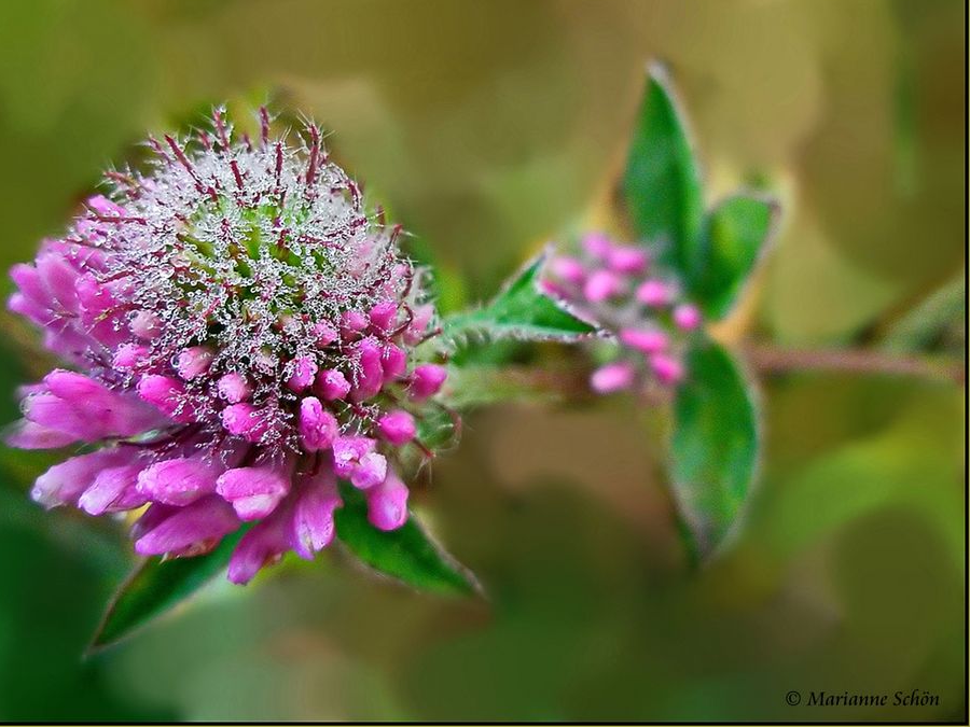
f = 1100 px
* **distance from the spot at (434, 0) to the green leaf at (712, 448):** 2.0 inches
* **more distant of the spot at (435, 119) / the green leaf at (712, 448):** the spot at (435, 119)
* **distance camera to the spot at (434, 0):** 4.0 inches
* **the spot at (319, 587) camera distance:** 3.8 inches
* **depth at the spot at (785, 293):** 3.7 inches
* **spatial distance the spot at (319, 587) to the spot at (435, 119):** 1.7 inches
